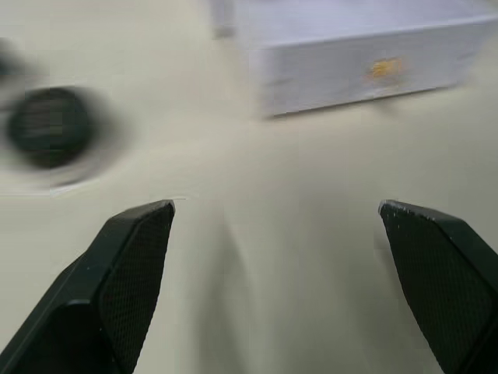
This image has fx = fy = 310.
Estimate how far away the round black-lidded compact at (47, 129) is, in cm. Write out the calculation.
Real size ≈ 4.2 cm
Opposite edges: (22, 154), (82, 97)
Apparent size = √((82 − 22)² + (154 − 97)²) = 83 px
Distance from the camera = focal length × real size ÷ apparent size = 310 × 4.2 ÷ 83 = 15.7 cm
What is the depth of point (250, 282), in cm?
12.8
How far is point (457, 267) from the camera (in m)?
0.07
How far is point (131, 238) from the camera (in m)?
0.07
